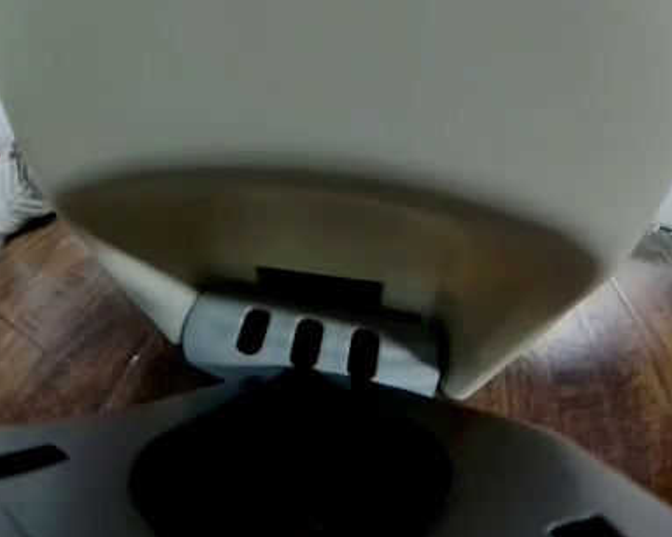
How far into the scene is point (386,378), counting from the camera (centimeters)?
That's 11.1 centimeters.
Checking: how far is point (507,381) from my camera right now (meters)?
I'd estimate 0.125 meters.
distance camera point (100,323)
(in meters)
The camera is 0.127 meters from point (100,323).
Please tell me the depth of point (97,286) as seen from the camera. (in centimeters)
Close to 14.7 centimeters.
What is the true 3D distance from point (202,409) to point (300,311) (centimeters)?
Just about 5.5 centimeters.
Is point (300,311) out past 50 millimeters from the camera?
yes
